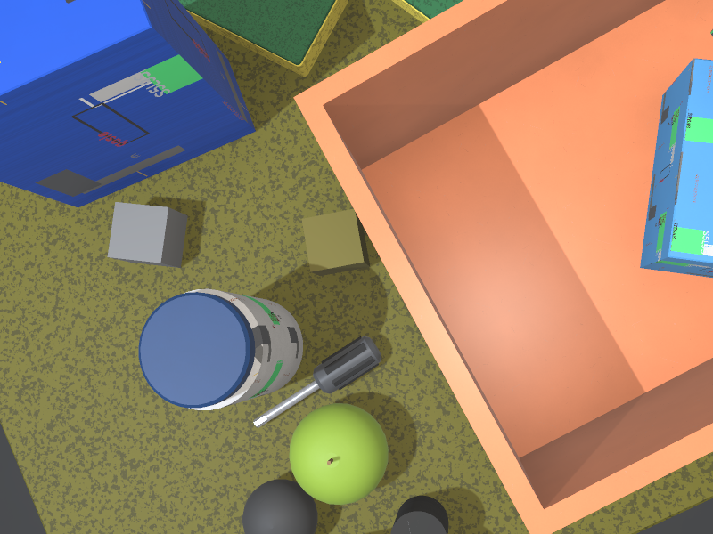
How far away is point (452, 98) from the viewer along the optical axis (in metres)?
0.532

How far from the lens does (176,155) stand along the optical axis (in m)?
0.588

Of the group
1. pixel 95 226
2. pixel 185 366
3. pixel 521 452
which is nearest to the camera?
pixel 185 366

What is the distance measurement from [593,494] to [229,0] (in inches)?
16.51

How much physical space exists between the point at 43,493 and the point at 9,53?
347 millimetres

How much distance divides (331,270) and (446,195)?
0.334ft

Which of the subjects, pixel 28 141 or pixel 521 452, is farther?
pixel 521 452

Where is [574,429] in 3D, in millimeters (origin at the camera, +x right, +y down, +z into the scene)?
(152, 113, 552)

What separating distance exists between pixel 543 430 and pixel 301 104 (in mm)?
289

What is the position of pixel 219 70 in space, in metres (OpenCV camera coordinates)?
(-0.095, -0.137, 0.551)

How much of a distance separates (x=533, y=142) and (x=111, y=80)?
29.6 cm

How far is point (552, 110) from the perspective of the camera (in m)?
0.573

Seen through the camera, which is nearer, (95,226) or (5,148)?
(5,148)

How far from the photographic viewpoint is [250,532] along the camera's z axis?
0.532m

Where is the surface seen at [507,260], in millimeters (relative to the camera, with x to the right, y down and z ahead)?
(108, -5, 568)

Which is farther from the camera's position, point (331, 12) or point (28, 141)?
point (331, 12)

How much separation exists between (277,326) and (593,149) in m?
0.258

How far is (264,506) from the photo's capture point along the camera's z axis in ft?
1.739

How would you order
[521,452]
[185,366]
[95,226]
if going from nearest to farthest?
[185,366] → [521,452] → [95,226]

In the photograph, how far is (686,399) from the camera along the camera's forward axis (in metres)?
0.463

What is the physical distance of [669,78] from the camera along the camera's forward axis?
564mm

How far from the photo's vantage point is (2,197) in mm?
627

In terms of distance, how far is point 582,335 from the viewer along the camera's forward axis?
557 millimetres
